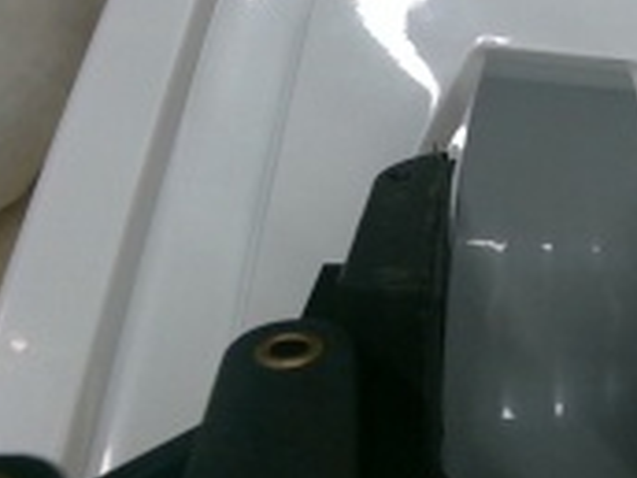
What's the z-distance of the surface at [90, 327] from the camera?
A. 102 mm
B. 168 mm
Answer:
B. 168 mm
What's the z-distance of the grey handle at [549, 279] from the camera?
A. 159 mm
B. 83 mm
Answer:
B. 83 mm
What's the z-distance of the surface at [461, 246] from the camera?
A. 87 mm
B. 46 mm
Answer:
A. 87 mm
What's the z-distance of the surface at [538, 231] from the camera?
A. 25 mm
B. 46 mm
C. 86 mm
Answer:
C. 86 mm
What's the z-distance of the surface at [301, 390] from the camera?
A. 34 mm
B. 67 mm
C. 273 mm
D. 136 mm
Answer:
B. 67 mm
What's the z-distance of the surface at [79, 194] from the camera?
A. 463 mm
B. 181 mm
C. 289 mm
Answer:
B. 181 mm
